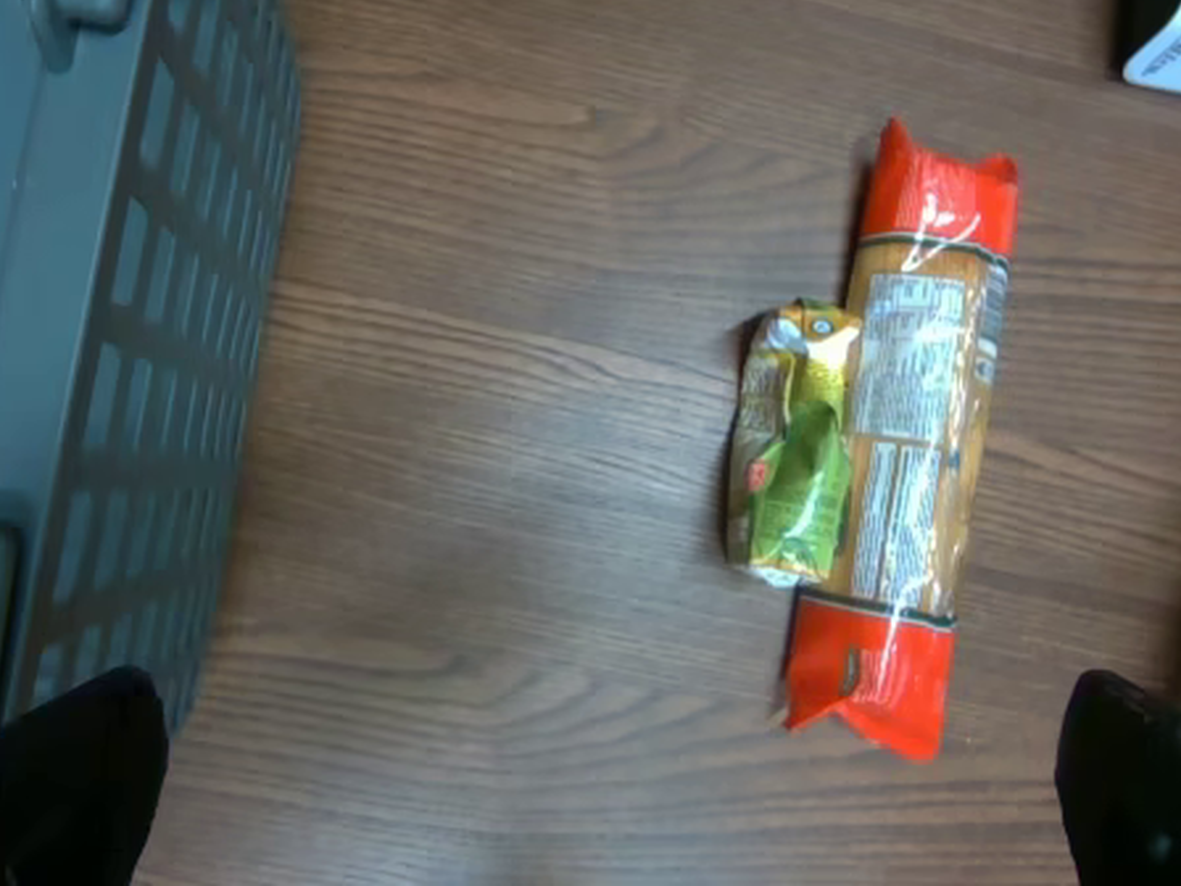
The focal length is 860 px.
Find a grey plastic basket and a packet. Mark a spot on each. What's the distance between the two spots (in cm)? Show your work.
Grey plastic basket: pixel (11, 439), depth ~ 17.6 cm
Packet: pixel (926, 291), depth ~ 41.5 cm
Offset in the image plane ~ 28.8 cm
Depth offset = 41.5 - 17.6 = 23.9 cm
Straight-line distance = sqrt(offset in the image plane**2 + depth offset**2) = sqrt(28.8**2 + 23.9**2) = 37.4 cm
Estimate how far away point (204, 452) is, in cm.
32.3
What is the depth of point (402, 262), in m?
0.431
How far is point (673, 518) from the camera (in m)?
0.434
